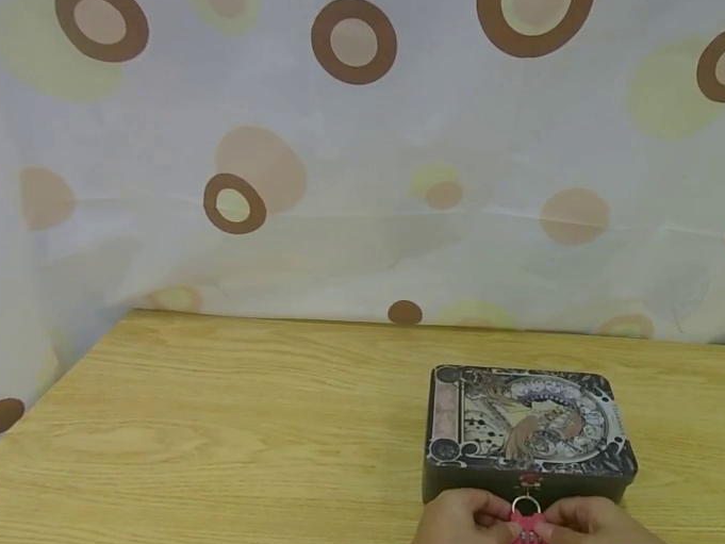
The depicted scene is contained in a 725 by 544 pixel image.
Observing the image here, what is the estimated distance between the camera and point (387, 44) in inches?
17.99

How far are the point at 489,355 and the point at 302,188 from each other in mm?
307

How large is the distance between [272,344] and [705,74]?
56.7 cm

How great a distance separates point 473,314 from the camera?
0.657m

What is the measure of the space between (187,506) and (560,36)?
557mm

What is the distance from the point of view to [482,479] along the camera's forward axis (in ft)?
1.337

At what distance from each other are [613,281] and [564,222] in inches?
4.28

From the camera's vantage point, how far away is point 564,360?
0.613m

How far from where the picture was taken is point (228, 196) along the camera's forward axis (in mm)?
587

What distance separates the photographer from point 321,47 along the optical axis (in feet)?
1.544

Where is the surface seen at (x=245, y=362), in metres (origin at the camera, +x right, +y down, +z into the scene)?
(-0.132, 0.117, 0.642)

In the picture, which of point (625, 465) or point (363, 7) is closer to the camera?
point (625, 465)

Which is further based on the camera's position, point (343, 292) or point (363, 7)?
point (343, 292)

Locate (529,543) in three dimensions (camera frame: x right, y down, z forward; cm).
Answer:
(12.8, 23.3, 38.9)

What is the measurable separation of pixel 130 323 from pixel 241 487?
0.323m

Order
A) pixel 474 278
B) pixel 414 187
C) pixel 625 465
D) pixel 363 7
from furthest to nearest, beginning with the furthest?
1. pixel 474 278
2. pixel 414 187
3. pixel 363 7
4. pixel 625 465

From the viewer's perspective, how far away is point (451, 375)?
19.75 inches

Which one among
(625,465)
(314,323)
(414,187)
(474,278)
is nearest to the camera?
(625,465)

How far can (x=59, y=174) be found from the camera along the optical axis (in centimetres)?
58.8

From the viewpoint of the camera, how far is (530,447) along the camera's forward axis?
41.9cm

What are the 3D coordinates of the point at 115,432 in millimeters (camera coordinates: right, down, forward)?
(-234, 173, 554)

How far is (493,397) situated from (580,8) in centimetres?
38.7
